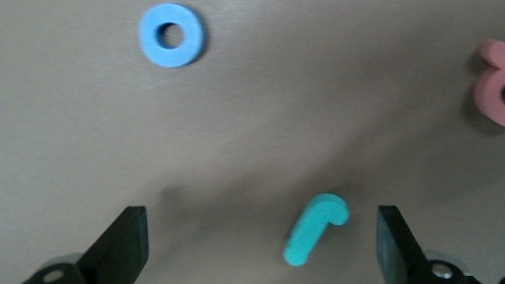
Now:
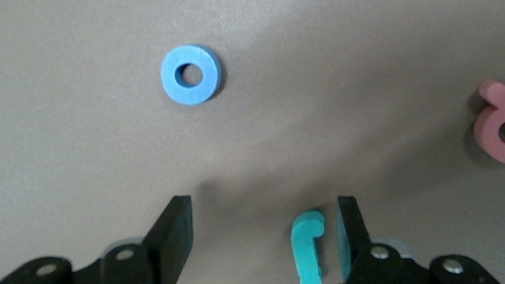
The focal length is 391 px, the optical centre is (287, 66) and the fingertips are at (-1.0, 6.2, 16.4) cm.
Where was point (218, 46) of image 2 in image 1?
[201, 5]
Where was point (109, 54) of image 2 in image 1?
[84, 15]
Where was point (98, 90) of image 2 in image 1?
[72, 53]
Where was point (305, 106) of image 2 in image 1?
[302, 82]
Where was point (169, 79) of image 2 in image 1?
[148, 40]
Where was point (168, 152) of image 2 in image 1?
[146, 124]
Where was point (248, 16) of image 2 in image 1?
out of view
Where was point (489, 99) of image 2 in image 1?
[490, 59]
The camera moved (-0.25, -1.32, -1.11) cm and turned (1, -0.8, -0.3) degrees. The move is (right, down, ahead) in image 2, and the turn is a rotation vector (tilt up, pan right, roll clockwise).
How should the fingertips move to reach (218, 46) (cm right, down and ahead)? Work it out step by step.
Same point in image 1: (201, 5)
Lens distortion: small
Without the rotation = (201, 5) rotated by (-1, 0.8, 0.3) degrees = (207, 12)
Shift in y = 12 − 46 = -34 px
Pixels from centre = 12 − 66 = -54 px
Depth = (focal length × move down − pixels from centre × move ahead) ÷ shift = (391 × (-1.32) − (-54) × (-1.11)) ÷ (-34) = (-516.12 − 59.94) ÷ (-34) = -576.06 ÷ (-34) = 16.9 cm
Right of the camera = (x − centre x) × depth ÷ focal length = (218 − 287) × 16.9 ÷ 391 = -3.0 cm
Down from the camera = (y − centre y) × depth ÷ focal length = (46 − 66) × 16.9 ÷ 391 = -0.9 cm
Offset = (right, down, depth) − fingertips = (-3.0, -0.9, 16.9) − (-1.0, 6.2, 16.4) = (-2.0, -7.1, 0.5) cm
If I closed now, would that point be between the fingertips? no
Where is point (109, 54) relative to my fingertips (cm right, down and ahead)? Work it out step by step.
Same point in image 1: (84, 15)
Lens distortion: small
Without the rotation = (84, 15) rotated by (-1, 0.8, 0.3) degrees = (92, 21)
Shift in y = 21 − 54 = -33 px
Pixels from centre = 21 − 66 = -45 px
Depth = (focal length × move down − pixels from centre × move ahead) ÷ shift = (391 × (-1.32) − (-45) × (-1.11)) ÷ (-33) = (-516.12 − 49.95) ÷ (-33) = -566.07 ÷ (-33) = 17.2 cm
Right of the camera = (x − centre x) × depth ÷ focal length = (109 − 287) × 17.2 ÷ 391 = -7.8 cm
Down from the camera = (y − centre y) × depth ÷ focal length = (54 − 66) × 17.2 ÷ 391 = -0.5 cm
Offset = (right, down, depth) − fingertips = (-7.8, -0.5, 17.2) − (-1.0, 6.2, 16.4) = (-6.8, -6.7, 0.8) cm
If I closed now, would that point be between the fingertips? no
